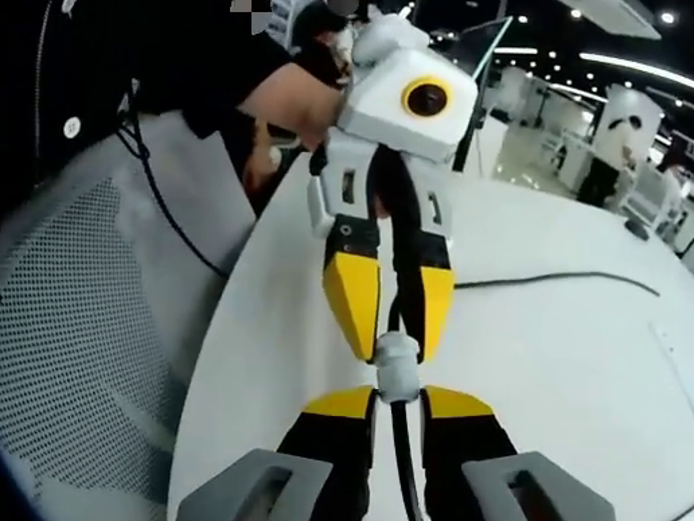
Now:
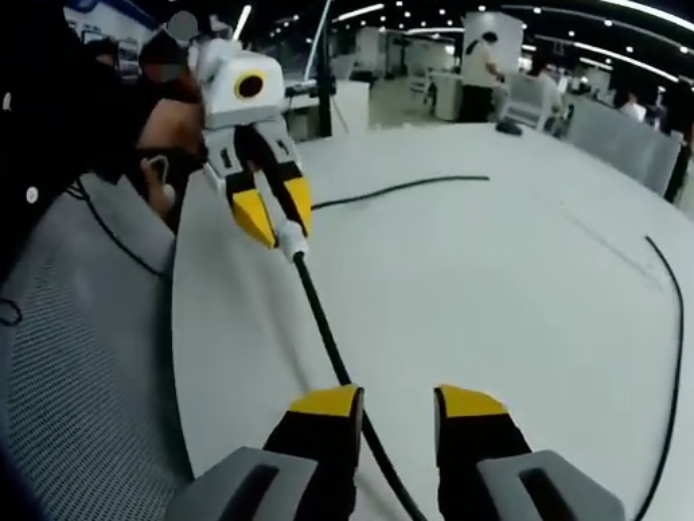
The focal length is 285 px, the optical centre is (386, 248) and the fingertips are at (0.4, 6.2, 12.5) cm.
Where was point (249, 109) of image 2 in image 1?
[409, 132]
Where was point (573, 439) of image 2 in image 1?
out of view
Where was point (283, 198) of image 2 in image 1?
[407, 287]
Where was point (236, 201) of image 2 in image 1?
[336, 263]
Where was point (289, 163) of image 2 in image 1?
[438, 237]
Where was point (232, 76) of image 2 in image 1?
[406, 71]
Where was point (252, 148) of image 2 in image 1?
[389, 188]
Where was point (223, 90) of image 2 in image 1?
[386, 86]
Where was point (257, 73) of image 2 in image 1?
[444, 86]
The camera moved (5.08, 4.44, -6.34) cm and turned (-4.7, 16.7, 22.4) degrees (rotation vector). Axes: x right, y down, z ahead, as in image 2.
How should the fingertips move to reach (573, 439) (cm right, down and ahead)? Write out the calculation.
In image 1: out of view, so can't triangulate
Depth ≈ 14.8 cm
Right of the camera ≈ 14.6 cm
Down from the camera ≈ 14.9 cm
From the fingertips = (right, down, depth) - fingertips = (14.6, 14.9, 14.8) - (0.4, 6.2, 12.5) = (14.2, 8.7, 2.3) cm
Would the fingertips close on that exact spot? no
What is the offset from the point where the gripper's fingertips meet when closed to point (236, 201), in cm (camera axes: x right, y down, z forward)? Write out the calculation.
In image 1: (336, 263)
Lens distortion: too large to triangulate
Depth ≈ 18.6 cm
Right of the camera ≈ -11.0 cm
Down from the camera ≈ -3.5 cm
From the fingertips = (right, down, depth) - fingertips = (-11.0, -3.5, 18.6) - (0.4, 6.2, 12.5) = (-11.4, -9.7, 6.1) cm
Would the fingertips close on that exact spot? no
